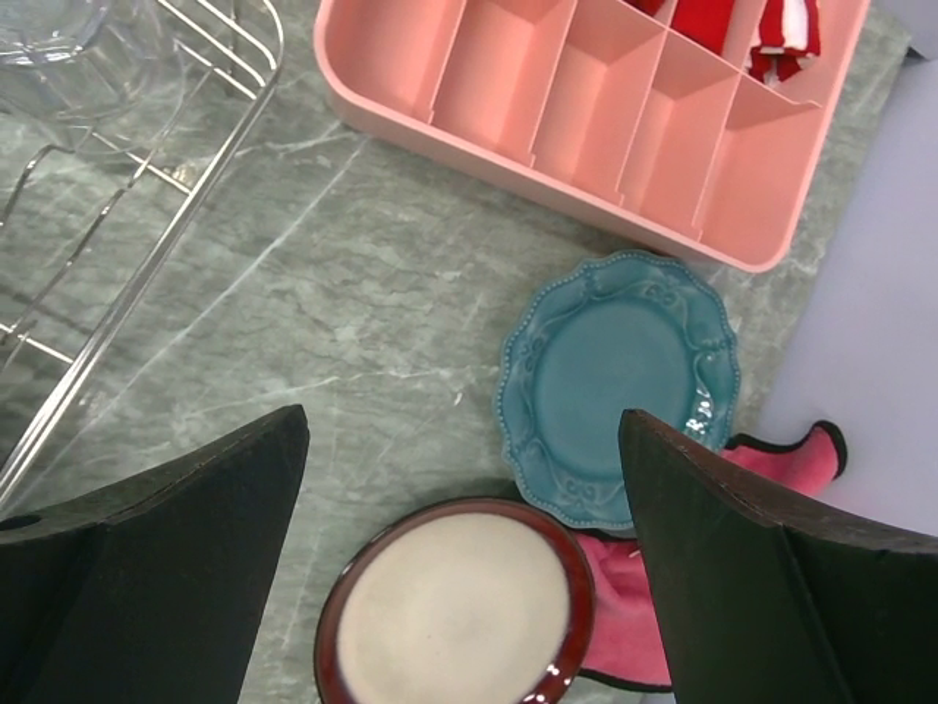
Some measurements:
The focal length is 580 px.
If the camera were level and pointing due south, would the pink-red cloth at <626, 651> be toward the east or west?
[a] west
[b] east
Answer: [a]
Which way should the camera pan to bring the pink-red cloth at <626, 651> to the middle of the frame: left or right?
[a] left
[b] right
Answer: [b]
